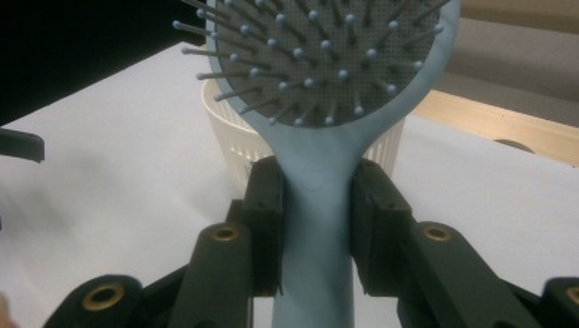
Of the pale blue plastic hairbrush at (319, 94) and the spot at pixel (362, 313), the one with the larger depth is the spot at pixel (362, 313).
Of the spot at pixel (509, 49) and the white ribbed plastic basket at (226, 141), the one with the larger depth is the spot at pixel (509, 49).
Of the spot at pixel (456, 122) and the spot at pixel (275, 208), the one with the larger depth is the spot at pixel (456, 122).
